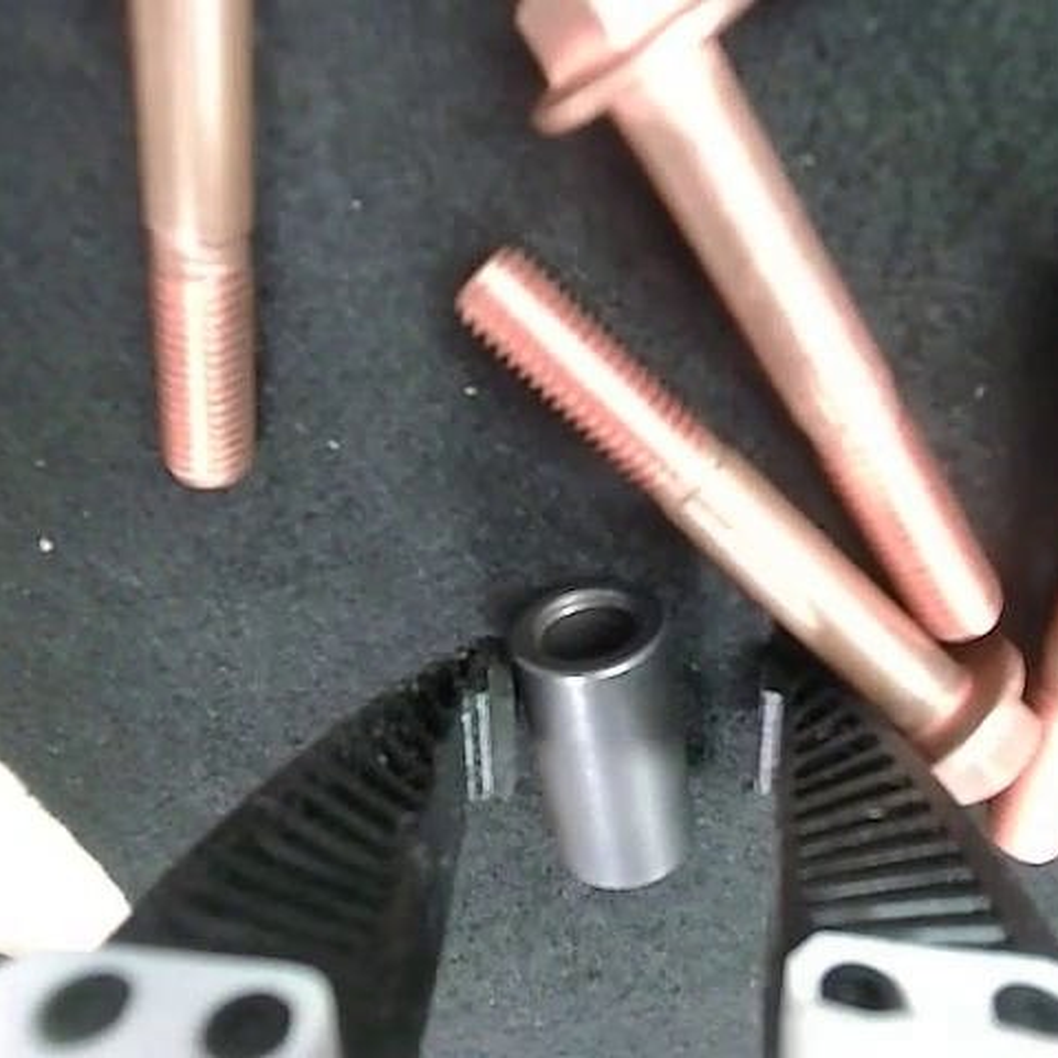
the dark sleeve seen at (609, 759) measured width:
19 mm
